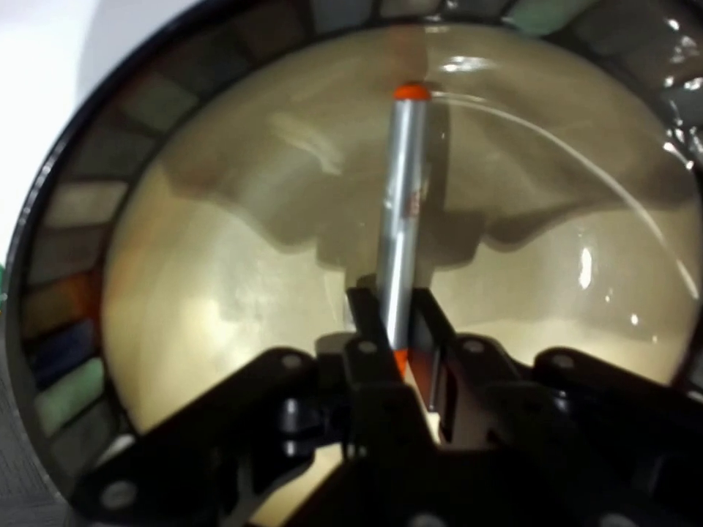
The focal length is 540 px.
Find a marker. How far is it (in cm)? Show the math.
Pixel: (401, 191)
Opposite edges: (382, 214), (419, 218)
Size in the image = √((419 - 382)² + (218 - 214)²) = 37 px
True size ≈ 1.0 cm
Distance = focal length · true size / size in the image = 540 · 1.0 / 37 = 14.6 cm
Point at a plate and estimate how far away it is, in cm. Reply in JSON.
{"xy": [70, 245], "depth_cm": 12.4}
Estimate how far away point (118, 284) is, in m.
0.144
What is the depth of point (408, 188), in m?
0.150
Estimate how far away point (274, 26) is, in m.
0.118
